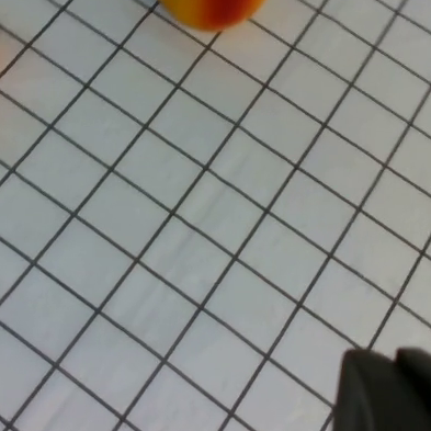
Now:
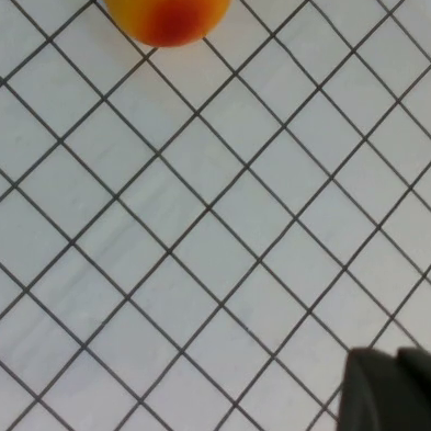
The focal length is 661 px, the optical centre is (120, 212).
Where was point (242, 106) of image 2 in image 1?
[307, 75]
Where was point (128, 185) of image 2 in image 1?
[215, 156]
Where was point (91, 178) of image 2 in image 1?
[178, 155]
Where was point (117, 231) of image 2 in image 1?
[213, 198]
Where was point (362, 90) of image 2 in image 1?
[419, 45]
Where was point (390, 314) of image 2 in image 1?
out of view
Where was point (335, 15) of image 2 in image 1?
out of view
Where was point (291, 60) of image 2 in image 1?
[343, 31]
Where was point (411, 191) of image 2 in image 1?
out of view
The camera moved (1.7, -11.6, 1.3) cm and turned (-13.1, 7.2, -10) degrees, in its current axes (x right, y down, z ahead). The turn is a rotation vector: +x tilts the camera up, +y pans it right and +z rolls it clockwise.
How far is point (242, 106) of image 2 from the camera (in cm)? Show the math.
Same point in image 1: (307, 75)
Lens distortion: small
Corrected for the turn = (307, 75) rotated by (13.1, -7.2, 10) degrees = (265, -56)
Disparity in y = -56 - 106 = -162 px
Pixels from centre = -56 - 212 = -268 px
Depth = (focal length * move down - pixels from centre * move ahead) / disparity = (661 * (-11.6) - (-268) * 1.3) / (-162) = (-7667.6 - (-348.4)) / (-162) = -7319.2 / (-162) = 45.2 cm
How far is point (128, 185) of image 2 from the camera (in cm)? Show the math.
Same point in image 1: (215, 156)
Lens distortion: small
Corrected for the turn = (215, 156) rotated by (13.1, -7.2, 10) degrees = (156, 11)
Disparity in y = 11 - 185 = -174 px
Pixels from centre = 11 - 212 = -201 px
Depth = (focal length * move down - pixels from centre * move ahead) / disparity = (661 * (-11.6) - (-201) * 1.3) / (-174) = (-7667.6 - (-261.3)) / (-174) = -7406.3 / (-174) = 42.6 cm
